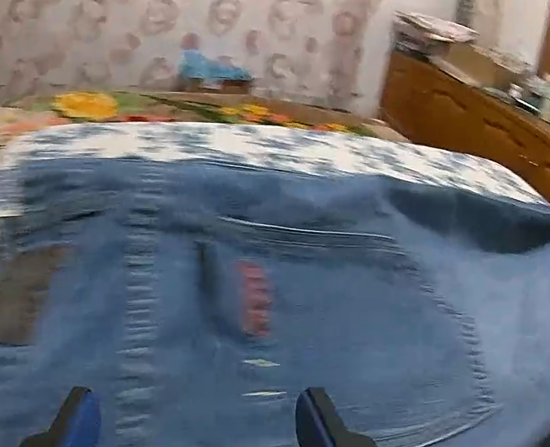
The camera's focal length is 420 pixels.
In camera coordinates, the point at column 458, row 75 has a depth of 1.82 m.
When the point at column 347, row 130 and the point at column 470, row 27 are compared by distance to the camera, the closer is the point at column 347, row 130.
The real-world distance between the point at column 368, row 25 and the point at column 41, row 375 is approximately 2.43 m.
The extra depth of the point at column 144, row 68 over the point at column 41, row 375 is 1.82 m.
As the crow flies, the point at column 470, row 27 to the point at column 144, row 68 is 1.76 m.
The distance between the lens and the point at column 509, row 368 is 0.21 m.
